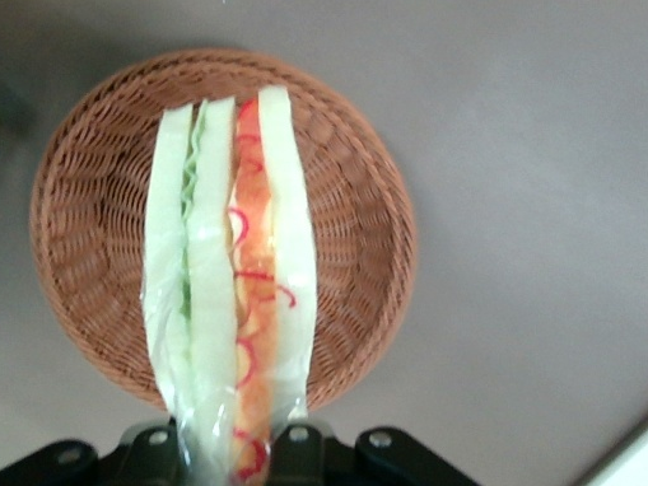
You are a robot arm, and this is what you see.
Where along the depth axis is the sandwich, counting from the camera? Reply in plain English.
From the viewpoint of this photo, the sandwich is 13.3 cm away.
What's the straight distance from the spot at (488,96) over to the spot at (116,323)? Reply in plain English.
The distance from the spot at (488,96) to the spot at (116,323) is 35.2 cm.
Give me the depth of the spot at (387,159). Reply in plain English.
Along the camera's viewing axis, the spot at (387,159) is 33.4 cm out.
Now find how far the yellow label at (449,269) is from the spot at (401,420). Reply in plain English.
I'd need a view that shows the yellow label, and this one doesn't.
